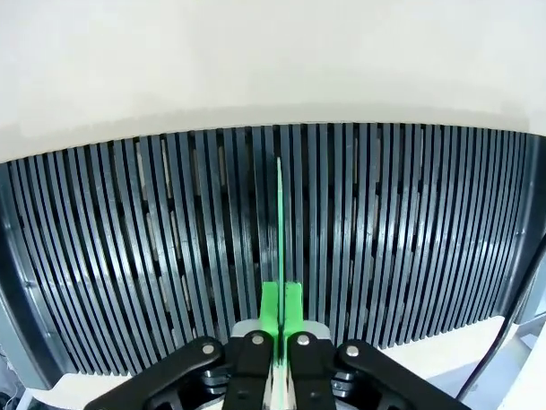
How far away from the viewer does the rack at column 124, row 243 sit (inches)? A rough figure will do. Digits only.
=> 7
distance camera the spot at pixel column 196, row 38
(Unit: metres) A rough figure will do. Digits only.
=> 0.17
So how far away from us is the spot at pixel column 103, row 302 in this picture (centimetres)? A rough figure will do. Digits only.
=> 19
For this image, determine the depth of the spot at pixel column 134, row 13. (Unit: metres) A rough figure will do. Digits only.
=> 0.16
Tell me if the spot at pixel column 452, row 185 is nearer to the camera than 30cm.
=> Yes
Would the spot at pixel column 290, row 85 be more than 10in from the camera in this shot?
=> No
